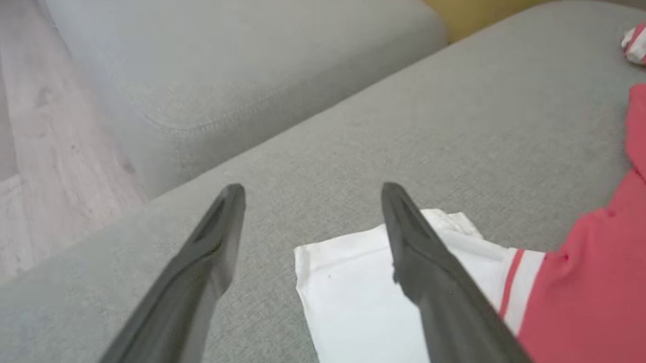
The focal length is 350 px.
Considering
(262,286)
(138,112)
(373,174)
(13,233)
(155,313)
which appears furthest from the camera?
(13,233)

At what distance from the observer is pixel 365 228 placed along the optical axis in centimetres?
23.6

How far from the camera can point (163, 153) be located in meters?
0.413

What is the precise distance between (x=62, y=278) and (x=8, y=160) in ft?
3.063

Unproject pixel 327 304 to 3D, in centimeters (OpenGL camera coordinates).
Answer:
(0.3, -7.0, -20.0)

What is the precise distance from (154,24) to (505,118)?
55.0 cm

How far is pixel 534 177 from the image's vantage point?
0.256 m

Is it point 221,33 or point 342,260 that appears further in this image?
point 221,33

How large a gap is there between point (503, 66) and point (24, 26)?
211.7cm

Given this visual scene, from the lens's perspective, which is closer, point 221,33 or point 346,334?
point 346,334

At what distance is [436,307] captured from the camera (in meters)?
0.072

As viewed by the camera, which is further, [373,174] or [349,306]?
[373,174]

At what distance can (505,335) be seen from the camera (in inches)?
2.48

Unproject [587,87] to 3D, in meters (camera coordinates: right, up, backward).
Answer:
(0.261, 0.092, -0.335)

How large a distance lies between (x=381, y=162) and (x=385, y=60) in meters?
0.303

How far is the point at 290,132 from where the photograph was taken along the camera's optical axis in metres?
0.340

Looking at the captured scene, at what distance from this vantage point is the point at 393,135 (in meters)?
0.307

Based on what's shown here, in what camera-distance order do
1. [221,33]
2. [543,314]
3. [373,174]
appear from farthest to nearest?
[221,33] → [373,174] → [543,314]

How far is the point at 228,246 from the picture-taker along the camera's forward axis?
81 millimetres

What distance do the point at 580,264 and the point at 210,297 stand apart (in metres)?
0.207

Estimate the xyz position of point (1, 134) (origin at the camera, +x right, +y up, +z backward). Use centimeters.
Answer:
(-96.1, 13.9, -96.0)

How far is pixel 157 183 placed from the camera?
44.3 centimetres

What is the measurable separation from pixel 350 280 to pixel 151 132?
0.334 metres
